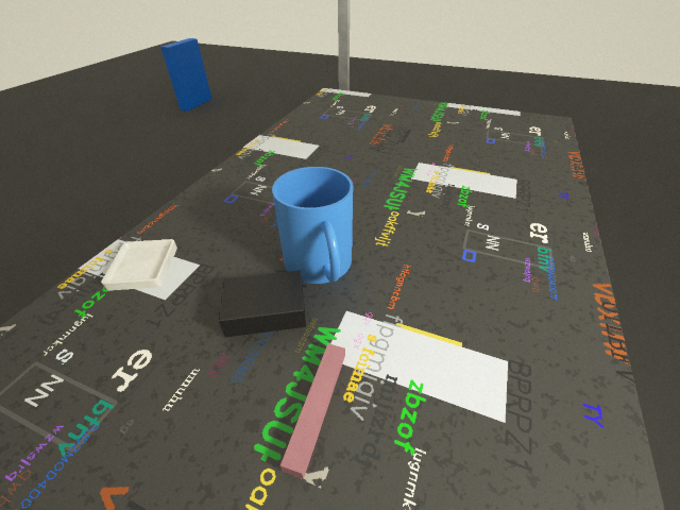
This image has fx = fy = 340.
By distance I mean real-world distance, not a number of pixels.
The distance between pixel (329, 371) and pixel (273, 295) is 4 inches.
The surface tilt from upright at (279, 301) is 90 degrees.
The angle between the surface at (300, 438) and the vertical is 90 degrees.
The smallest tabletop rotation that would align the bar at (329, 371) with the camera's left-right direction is 73 degrees.
